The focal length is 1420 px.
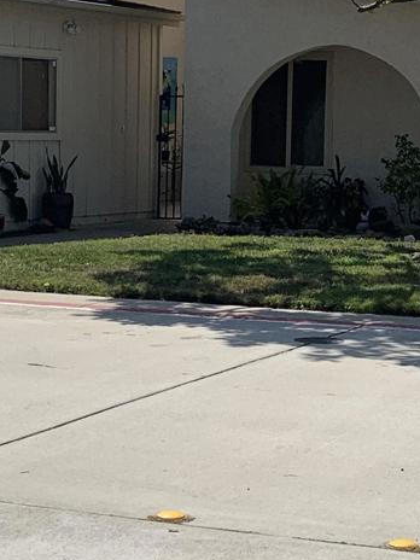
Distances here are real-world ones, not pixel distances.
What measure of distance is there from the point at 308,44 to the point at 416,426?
11.3 metres

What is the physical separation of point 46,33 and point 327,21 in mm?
3765

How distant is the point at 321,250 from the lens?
1469 cm

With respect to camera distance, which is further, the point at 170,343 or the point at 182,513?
the point at 170,343

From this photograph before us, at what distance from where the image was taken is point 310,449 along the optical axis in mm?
6667

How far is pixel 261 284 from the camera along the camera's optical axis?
39.9ft

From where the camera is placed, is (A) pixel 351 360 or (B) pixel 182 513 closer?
(B) pixel 182 513

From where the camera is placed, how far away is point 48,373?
28.2ft

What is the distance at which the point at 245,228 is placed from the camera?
17.7 meters

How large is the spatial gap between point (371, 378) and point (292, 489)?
2.60 m

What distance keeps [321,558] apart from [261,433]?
194 centimetres

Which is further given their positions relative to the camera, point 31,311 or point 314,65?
point 314,65

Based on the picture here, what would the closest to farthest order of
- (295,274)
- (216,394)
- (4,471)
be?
(4,471)
(216,394)
(295,274)

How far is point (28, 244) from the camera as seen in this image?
641 inches

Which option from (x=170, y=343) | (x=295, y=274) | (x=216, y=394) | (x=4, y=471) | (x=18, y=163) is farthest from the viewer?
(x=18, y=163)

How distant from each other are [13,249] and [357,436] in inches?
333

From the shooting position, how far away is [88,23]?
64.0ft

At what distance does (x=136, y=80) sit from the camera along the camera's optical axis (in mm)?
20528

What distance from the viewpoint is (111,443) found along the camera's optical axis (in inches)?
266

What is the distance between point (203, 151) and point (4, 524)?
13.5 metres

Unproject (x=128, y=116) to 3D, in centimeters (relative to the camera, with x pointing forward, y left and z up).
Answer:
(2040, 116, 233)

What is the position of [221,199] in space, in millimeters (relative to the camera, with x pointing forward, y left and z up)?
(18539, -151, 1043)

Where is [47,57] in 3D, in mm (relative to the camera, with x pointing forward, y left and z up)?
(18883, 2125, 2922)
